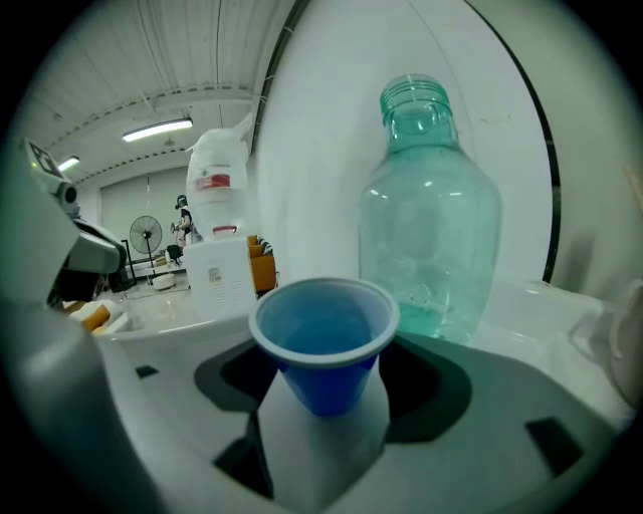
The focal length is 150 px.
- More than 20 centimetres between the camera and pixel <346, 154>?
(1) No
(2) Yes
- (2)
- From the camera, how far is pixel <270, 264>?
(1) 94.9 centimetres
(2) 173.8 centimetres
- (2)
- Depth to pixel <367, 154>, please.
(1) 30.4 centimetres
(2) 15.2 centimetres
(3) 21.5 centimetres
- (1)
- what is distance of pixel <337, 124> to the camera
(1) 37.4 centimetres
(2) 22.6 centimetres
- (1)
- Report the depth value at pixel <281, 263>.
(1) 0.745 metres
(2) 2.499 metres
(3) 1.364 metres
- (3)
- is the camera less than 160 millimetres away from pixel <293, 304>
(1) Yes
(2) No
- (1)
